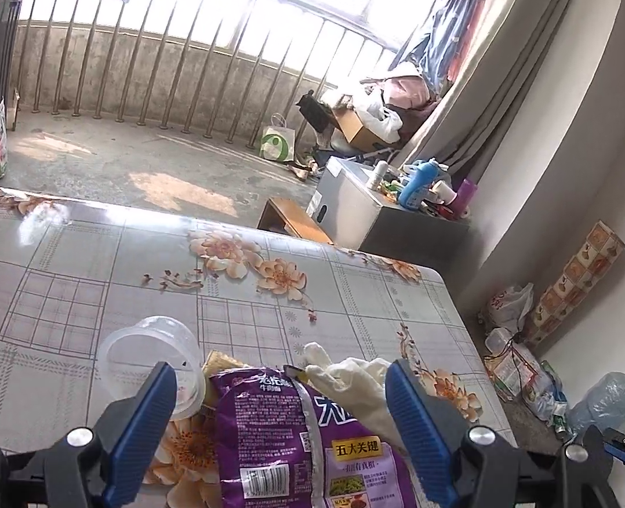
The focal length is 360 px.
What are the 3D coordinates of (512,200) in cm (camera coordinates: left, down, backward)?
(-87.6, -24.1, -136.7)

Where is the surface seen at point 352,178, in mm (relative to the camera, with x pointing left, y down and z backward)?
(-146, -271, -1251)

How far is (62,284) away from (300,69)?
2203 millimetres

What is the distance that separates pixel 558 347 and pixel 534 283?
386 millimetres

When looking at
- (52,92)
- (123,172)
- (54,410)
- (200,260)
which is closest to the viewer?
(54,410)

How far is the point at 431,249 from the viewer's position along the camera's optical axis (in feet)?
4.665

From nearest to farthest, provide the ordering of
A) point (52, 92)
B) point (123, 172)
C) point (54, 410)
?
point (54, 410)
point (123, 172)
point (52, 92)

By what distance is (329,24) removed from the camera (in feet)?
6.401

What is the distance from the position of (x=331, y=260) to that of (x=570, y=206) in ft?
5.065

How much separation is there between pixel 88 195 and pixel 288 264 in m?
1.151

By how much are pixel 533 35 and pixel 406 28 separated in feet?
4.041

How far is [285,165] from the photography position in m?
2.284

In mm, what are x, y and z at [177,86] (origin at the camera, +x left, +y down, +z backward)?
(822, -1069, -1942)

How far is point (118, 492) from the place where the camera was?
54mm

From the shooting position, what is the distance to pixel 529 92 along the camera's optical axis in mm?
1285

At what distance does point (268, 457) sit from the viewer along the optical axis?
0.237m

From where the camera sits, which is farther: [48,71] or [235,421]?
[48,71]

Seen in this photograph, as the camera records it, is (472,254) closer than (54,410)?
No

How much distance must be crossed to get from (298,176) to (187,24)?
3.930 ft

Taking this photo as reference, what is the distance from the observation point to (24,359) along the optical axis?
22.2cm

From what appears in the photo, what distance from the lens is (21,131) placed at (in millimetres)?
1385

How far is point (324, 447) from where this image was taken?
263 mm

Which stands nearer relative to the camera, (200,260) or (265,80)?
(200,260)
